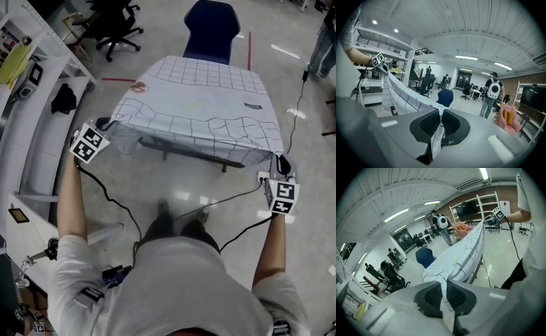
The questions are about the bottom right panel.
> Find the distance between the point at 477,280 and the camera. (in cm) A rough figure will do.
83
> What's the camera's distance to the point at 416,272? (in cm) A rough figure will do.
188
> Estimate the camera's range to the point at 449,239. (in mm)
2334
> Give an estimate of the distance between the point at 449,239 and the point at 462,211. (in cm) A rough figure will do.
205
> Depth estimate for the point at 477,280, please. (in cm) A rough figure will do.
84
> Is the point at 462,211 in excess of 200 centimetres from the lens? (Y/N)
Y
